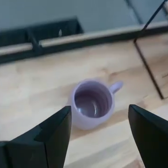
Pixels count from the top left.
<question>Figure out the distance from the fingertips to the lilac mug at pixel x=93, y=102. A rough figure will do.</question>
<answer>The Euclidean distance from the gripper fingertips to the lilac mug at pixel x=93, y=102 is 26 cm.</answer>
